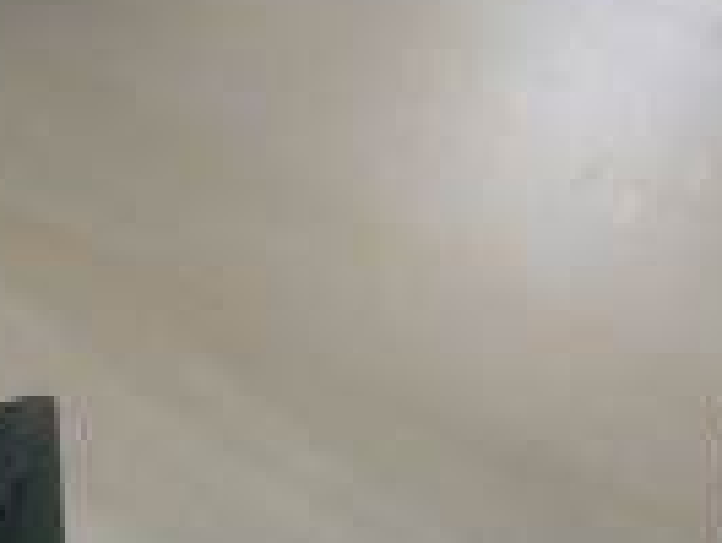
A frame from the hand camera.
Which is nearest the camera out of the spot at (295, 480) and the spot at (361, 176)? spot at (295, 480)
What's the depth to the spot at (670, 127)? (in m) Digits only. 0.242
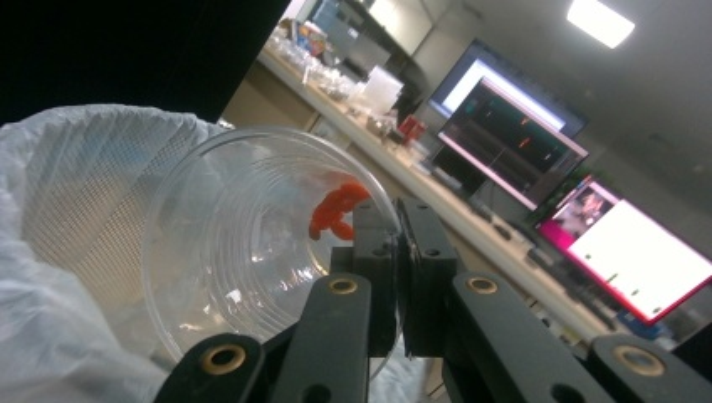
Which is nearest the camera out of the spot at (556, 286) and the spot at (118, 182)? spot at (118, 182)
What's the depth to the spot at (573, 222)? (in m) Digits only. 1.537
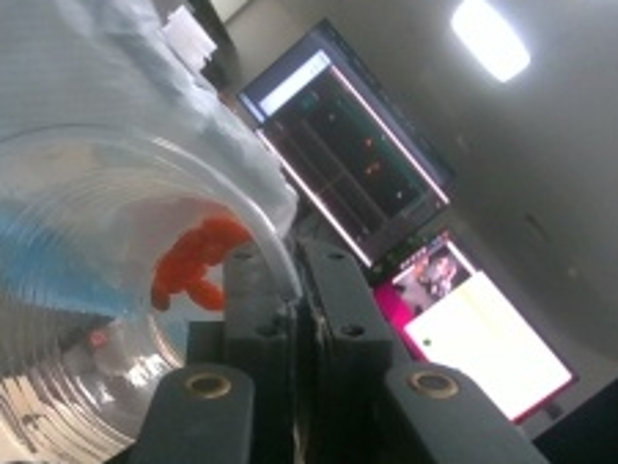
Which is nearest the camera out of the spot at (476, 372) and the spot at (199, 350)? spot at (199, 350)
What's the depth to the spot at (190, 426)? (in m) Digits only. 0.062
